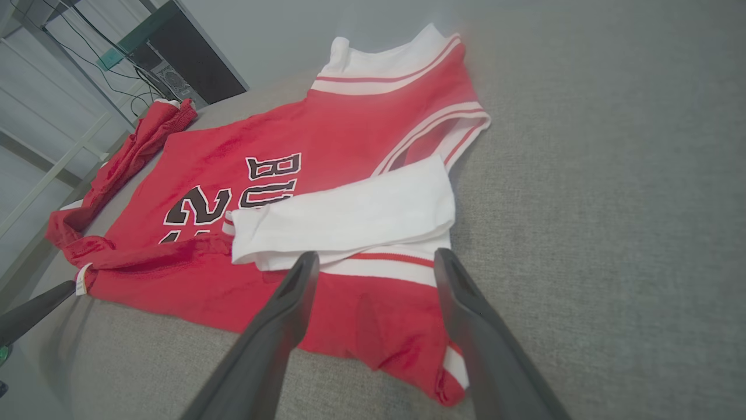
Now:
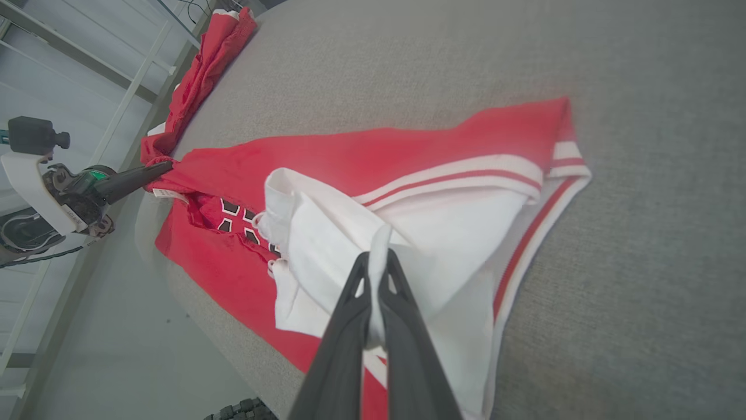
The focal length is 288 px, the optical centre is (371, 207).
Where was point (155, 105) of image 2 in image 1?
[77, 190]
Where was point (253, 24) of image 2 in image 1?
[194, 113]
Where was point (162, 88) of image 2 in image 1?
[88, 174]
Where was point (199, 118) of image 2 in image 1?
[122, 195]
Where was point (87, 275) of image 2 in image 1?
out of view
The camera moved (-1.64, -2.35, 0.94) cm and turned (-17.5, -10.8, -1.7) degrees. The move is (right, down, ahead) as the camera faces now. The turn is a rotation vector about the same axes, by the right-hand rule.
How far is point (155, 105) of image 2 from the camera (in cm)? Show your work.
Same point in image 1: (77, 190)
Lens distortion: too large to triangulate
Depth ≈ 141.5 cm
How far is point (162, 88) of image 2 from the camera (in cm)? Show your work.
Same point in image 1: (88, 174)
Lens distortion: too large to triangulate
Depth ≈ 142.2 cm
